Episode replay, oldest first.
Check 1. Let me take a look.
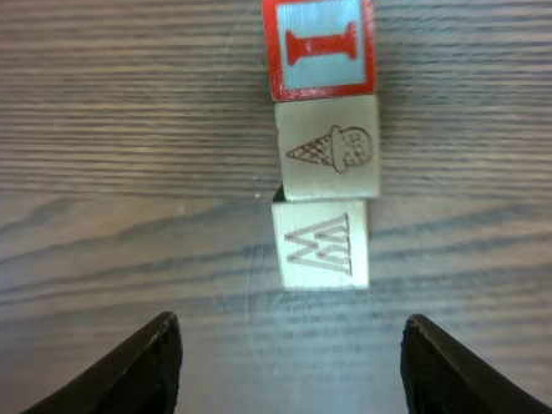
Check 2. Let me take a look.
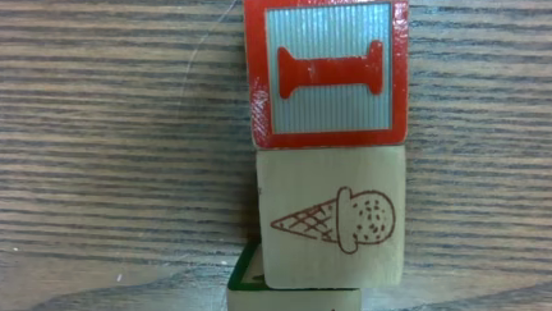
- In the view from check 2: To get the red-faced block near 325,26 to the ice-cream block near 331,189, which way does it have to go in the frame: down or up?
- down
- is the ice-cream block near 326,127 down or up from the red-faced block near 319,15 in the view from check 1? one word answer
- down
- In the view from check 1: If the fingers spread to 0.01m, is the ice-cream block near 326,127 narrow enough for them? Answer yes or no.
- no
